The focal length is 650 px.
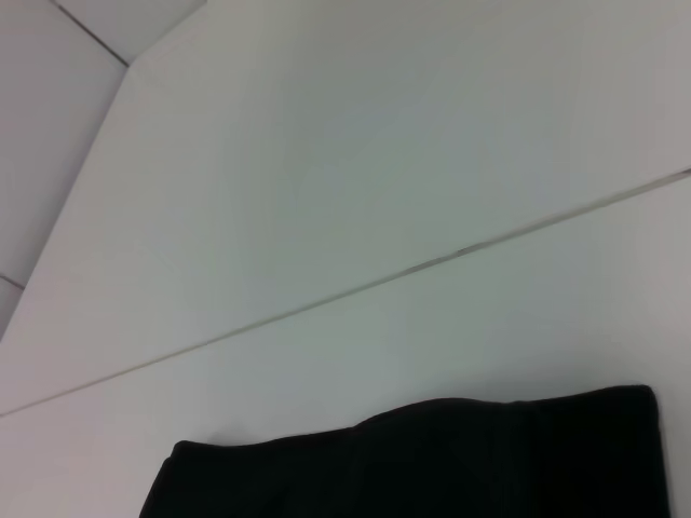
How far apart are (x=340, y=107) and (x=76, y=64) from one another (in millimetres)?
555

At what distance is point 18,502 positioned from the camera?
19.97 inches

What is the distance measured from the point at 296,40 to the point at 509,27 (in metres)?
0.27

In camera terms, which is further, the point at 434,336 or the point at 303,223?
the point at 303,223

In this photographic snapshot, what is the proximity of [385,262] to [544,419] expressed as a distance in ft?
0.48

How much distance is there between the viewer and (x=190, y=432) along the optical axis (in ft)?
1.35

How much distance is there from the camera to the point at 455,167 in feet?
1.26

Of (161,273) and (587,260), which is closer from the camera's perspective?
(587,260)

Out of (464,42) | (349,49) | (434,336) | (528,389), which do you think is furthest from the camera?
(349,49)

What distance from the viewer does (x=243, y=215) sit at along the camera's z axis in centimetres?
52.0

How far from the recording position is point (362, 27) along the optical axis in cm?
56.0

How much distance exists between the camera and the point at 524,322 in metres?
0.30

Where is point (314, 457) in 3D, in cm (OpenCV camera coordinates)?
(-1.8, 9.7, 32.5)

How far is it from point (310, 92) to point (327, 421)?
31.5cm

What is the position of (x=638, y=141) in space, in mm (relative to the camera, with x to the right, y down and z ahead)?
(134, -56, 310)

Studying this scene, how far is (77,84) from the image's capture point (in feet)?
2.94

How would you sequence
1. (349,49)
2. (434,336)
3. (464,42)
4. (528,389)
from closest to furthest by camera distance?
1. (528,389)
2. (434,336)
3. (464,42)
4. (349,49)

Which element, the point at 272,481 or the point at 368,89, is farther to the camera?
the point at 368,89

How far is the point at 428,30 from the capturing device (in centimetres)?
48.8

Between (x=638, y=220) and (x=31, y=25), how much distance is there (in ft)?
2.74

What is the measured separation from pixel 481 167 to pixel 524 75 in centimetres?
6.7

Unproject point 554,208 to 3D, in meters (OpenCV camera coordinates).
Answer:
(0.099, -0.026, 0.320)

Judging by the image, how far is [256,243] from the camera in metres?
0.48
